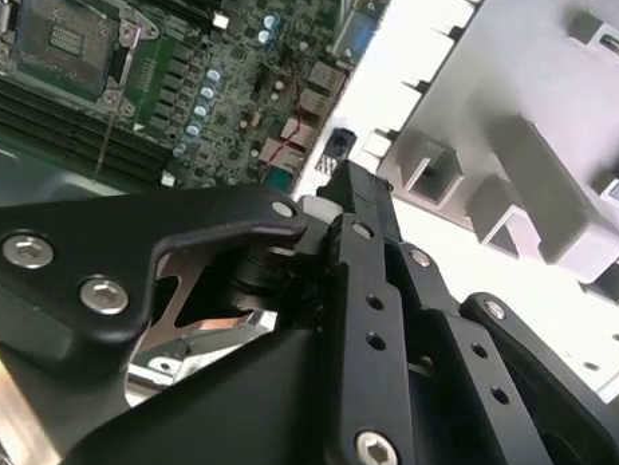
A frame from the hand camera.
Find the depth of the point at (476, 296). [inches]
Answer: 4.6 in from the camera.
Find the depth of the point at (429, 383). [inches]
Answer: 3.6 in from the camera.
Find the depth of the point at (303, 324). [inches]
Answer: 4.3 in from the camera.
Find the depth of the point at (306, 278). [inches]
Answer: 4.5 in from the camera.
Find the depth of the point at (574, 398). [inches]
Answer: 3.8 in from the camera.
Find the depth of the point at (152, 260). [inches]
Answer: 3.2 in from the camera.
